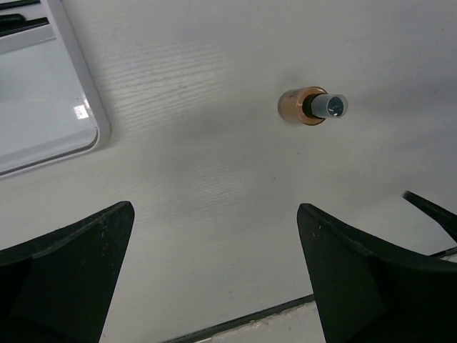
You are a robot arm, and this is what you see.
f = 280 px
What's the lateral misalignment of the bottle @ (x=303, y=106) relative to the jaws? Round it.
Right 8 cm.

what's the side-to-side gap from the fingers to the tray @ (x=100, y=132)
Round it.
Left 11 cm.

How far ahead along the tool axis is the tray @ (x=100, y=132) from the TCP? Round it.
11 cm.

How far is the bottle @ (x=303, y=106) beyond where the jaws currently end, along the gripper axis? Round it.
13 cm.

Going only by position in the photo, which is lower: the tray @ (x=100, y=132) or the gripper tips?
The gripper tips.

